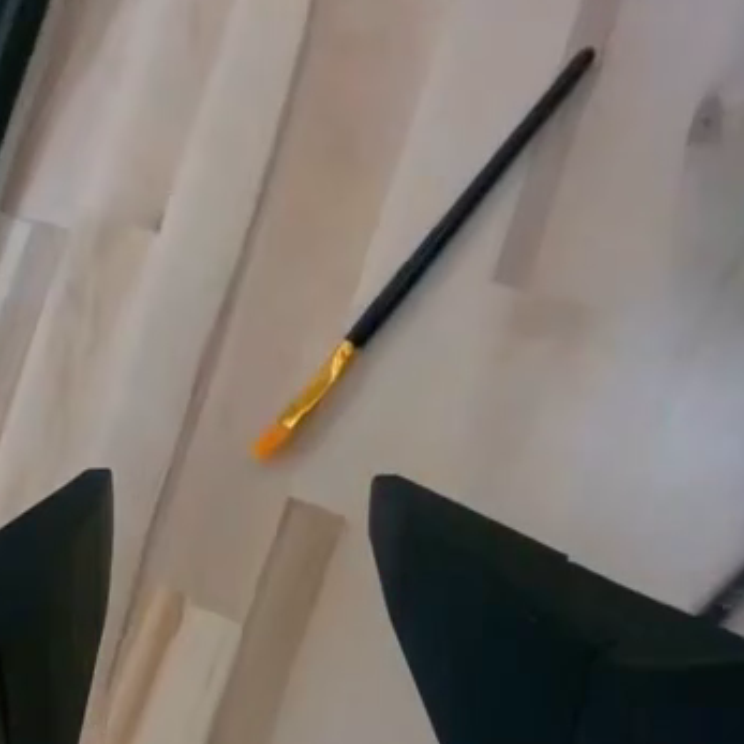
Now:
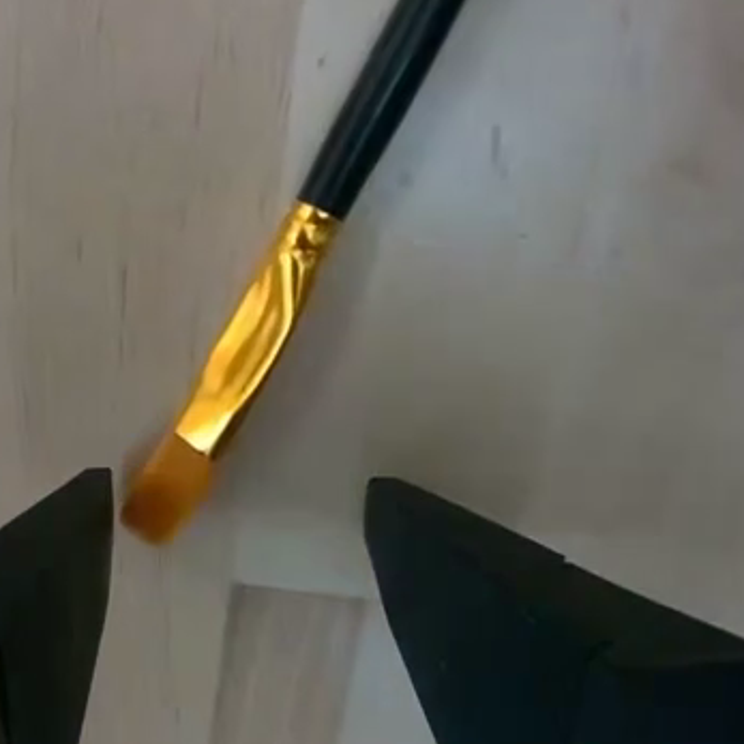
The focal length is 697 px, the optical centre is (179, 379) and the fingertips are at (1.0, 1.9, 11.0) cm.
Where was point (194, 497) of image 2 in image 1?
[281, 447]
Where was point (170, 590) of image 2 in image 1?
[256, 493]
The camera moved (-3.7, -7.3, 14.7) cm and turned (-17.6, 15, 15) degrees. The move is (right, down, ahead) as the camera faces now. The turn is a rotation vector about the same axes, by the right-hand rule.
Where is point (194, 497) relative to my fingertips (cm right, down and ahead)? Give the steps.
Match in image 1: (281, 447)
Lens distortion: small
Without the rotation = (281, 447) rotated by (17.6, -15, -15) degrees = (84, 227)
Disparity in y = 227 - 497 = -270 px
Pixels from centre = 227 - 379 = -152 px
Depth = (focal length * move down - pixels from centre * move ahead) / disparity = (697 * (-7.3) - (-152) * 14.7) / (-270) = (-5088.1 - (-2234.4)) / (-270) = -2853.7 / (-270) = 10.6 cm
Right of the camera = (x - centre x) * depth / focal length = (194 - 179) * 10.6 / 697 = 0.2 cm
Down from the camera = (y - centre y) * depth / focal length = (497 - 379) * 10.6 / 697 = 1.8 cm
From the fingertips = (right, down, depth) - fingertips = (0.2, 1.8, 10.6) - (1.0, 1.9, 11.0) = (-0.8, -0.1, -0.4) cm
Would closing now pinch that exact spot? yes
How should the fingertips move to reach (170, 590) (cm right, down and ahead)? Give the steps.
Match in image 1: (256, 493)
Lens distortion: small
Without the rotation = (256, 493) rotated by (17.6, -15, -15) degrees = (72, 279)
Disparity in y = 279 - 590 = -311 px
Pixels from centre = 279 - 379 = -100 px
Depth = (focal length * move down - pixels from centre * move ahead) / disparity = (697 * (-7.3) - (-100) * 14.7) / (-311) = (-5088.1 - (-1470)) / (-311) = -3618.1 / (-311) = 11.6 cm
Right of the camera = (x - centre x) * depth / focal length = (170 - 179) * 11.6 / 697 = -0.1 cm
Down from the camera = (y - centre y) * depth / focal length = (590 - 379) * 11.6 / 697 = 3.5 cm
From the fingertips = (right, down, depth) - fingertips = (-0.1, 3.5, 11.6) - (1.0, 1.9, 11.0) = (-1.1, 1.6, 0.6) cm
Would closing now pinch that exact spot? maybe
